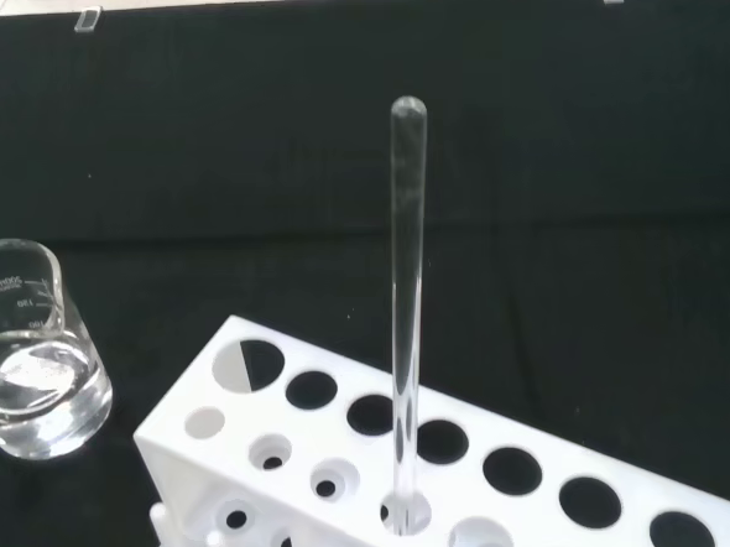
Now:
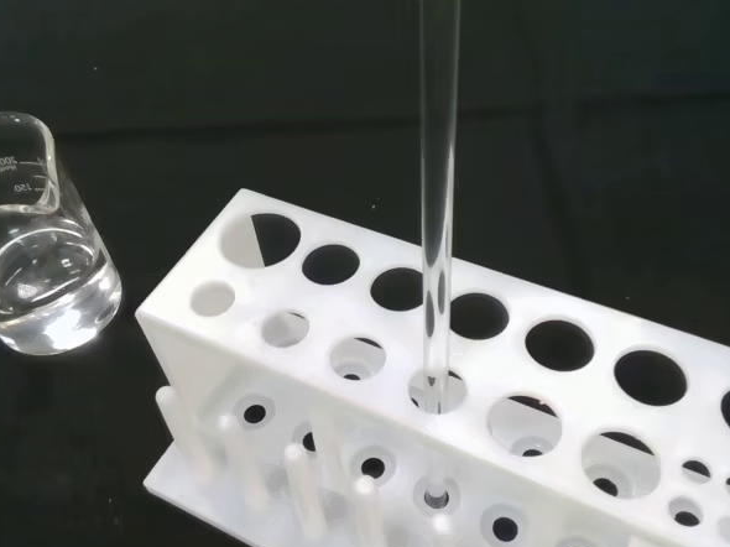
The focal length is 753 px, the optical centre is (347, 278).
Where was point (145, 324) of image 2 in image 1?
[141, 445]
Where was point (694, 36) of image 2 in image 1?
[637, 161]
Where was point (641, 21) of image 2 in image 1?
[590, 146]
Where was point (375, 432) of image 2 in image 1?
[349, 544]
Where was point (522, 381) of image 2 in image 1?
[480, 505]
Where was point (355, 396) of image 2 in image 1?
[333, 519]
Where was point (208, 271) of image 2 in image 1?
[201, 397]
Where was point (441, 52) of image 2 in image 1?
[408, 260]
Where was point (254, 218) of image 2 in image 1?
[242, 344]
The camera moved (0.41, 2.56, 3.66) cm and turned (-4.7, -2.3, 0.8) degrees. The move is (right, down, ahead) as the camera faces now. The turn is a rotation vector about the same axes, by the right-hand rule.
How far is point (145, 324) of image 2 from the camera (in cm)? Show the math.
Match in image 1: (141, 445)
Lens distortion: small
Corrected for the turn = (141, 445) rotated by (4.7, 2.3, -0.8) degrees = (178, 382)
Disparity in y = 382 − 324 = 58 px
Pixels from centre = 382 − 278 = 104 px
Depth = (focal length × move down − pixels from centre × move ahead) / disparity = (753 × 2.56 − 104 × 3.66) / 58 = (1927.68 − 380.64) / 58 = 1547.04 / 58 = 26.7 cm
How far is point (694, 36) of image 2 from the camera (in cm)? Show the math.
Match in image 1: (637, 161)
Lens distortion: small
Corrected for the turn = (637, 161) rotated by (4.7, 2.3, -0.8) degrees = (675, 90)
Disparity in y = 90 − 36 = 54 px
Pixels from centre = 90 − 278 = -188 px
Depth = (focal length × move down − pixels from centre × move ahead) / disparity = (753 × 2.56 − (-188) × 3.66) / 54 = (1927.68 − (-688.08)) / 54 = 2615.76 / 54 = 48.4 cm
